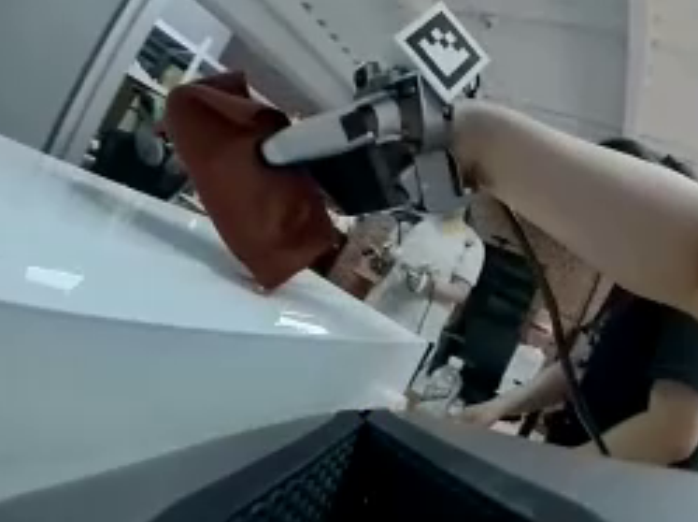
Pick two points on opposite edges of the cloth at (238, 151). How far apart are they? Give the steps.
Actual size ≈ 15.0 cm
Edges: (203, 80), (298, 271)
Size in the image = √((298 − 203)² + (271 − 80)²) = 213 px
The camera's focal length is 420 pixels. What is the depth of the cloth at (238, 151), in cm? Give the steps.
Depth = focal length × actual size ÷ size in the image = 420 × 15.0 ÷ 213 = 29.6 cm
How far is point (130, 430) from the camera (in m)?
0.16
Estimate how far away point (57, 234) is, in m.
0.18
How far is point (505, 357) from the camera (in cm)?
349.8
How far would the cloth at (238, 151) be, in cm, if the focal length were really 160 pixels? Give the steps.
Depth = focal length × actual size ÷ size in the image = 160 × 15.0 ÷ 213 = 11.3 cm
